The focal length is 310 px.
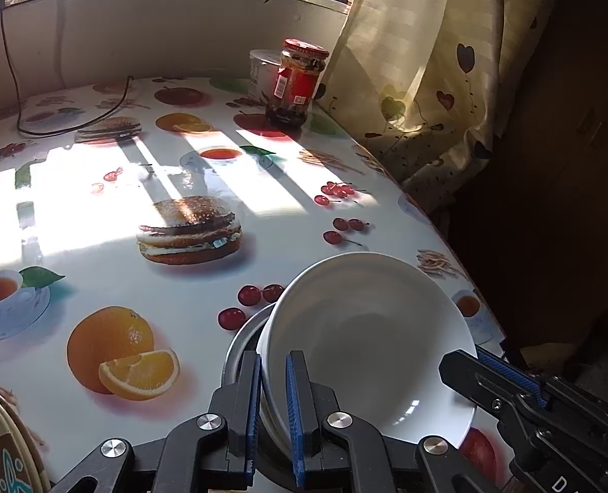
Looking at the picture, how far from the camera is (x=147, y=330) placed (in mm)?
189

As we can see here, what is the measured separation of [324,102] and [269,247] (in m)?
0.458

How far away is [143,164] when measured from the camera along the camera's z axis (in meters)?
0.303

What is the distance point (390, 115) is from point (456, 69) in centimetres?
20.9

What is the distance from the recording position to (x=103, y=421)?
0.138 metres

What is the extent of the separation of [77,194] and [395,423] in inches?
13.03

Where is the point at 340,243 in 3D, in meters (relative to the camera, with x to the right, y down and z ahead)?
(0.037, -0.003, 0.313)

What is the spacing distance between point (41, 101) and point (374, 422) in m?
0.640

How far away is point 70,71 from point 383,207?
59.4 centimetres

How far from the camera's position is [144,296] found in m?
0.206

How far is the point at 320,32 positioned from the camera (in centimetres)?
58.2

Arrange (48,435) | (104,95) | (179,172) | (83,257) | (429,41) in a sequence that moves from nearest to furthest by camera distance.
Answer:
1. (48,435)
2. (83,257)
3. (179,172)
4. (104,95)
5. (429,41)

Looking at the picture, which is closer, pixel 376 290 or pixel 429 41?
pixel 376 290

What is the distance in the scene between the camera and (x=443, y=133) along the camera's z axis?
0.626m

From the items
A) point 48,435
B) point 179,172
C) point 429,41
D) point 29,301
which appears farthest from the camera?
point 429,41

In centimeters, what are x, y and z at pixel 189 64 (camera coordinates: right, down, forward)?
(-21.5, -37.4, 51.4)

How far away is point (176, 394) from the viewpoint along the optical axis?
0.169 metres

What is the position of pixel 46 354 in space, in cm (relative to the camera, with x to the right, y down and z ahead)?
(-17.4, 7.0, 14.7)

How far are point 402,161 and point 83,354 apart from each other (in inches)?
25.06

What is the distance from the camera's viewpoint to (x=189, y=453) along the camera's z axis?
0.057 meters

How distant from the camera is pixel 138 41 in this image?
16.71 inches

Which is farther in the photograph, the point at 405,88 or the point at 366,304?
the point at 405,88

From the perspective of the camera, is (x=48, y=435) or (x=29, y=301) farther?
(x=29, y=301)
